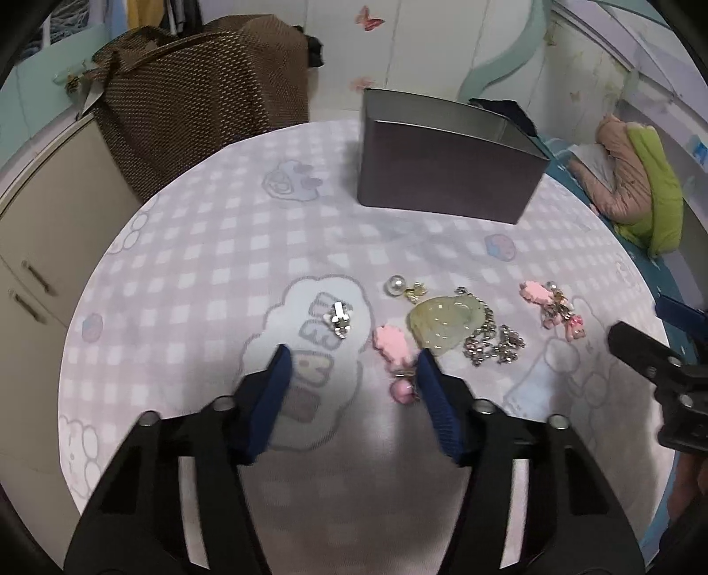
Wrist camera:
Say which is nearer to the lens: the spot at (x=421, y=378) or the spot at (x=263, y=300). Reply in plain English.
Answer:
Between the spot at (x=263, y=300) and the spot at (x=421, y=378), the nearer to the camera turns out to be the spot at (x=421, y=378).
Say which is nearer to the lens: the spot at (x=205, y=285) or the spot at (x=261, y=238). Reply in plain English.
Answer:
Between the spot at (x=261, y=238) and the spot at (x=205, y=285), the nearer to the camera turns out to be the spot at (x=205, y=285).
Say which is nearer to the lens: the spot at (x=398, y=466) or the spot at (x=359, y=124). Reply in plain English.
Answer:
Between the spot at (x=359, y=124) and the spot at (x=398, y=466), the nearer to the camera turns out to be the spot at (x=398, y=466).
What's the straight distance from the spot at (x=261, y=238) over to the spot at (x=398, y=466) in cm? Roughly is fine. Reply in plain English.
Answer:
Measured point to point, the spot at (x=261, y=238) and the spot at (x=398, y=466) are 15 centimeters apart.
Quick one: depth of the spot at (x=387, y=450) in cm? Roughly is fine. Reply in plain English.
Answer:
The spot at (x=387, y=450) lies at roughly 10 centimeters from the camera.
